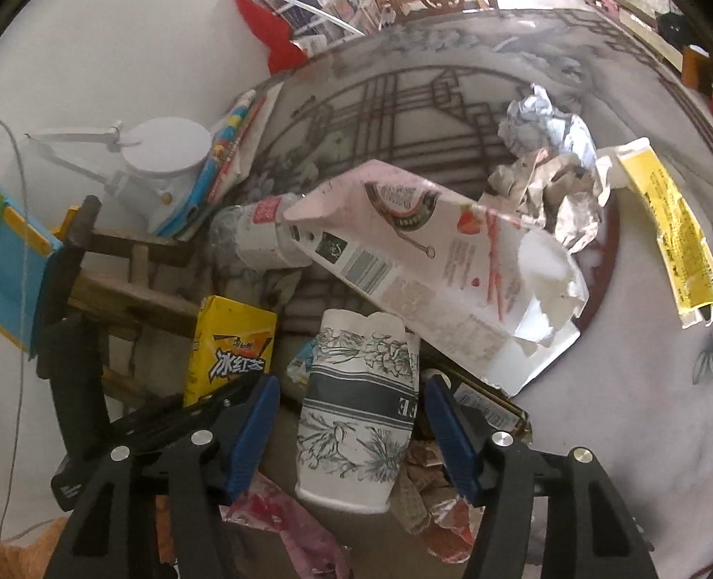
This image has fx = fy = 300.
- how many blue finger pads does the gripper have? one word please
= two
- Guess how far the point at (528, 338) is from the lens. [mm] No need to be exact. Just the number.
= 106
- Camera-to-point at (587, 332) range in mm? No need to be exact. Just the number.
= 140
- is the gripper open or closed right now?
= it's open, with its two fingers spread apart.
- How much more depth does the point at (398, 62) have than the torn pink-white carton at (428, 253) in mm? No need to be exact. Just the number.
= 192
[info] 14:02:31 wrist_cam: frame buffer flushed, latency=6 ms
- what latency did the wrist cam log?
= 6 ms
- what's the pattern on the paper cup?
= grey flowers and leaves with a dark band
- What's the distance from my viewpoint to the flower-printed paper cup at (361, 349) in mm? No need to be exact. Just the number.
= 119
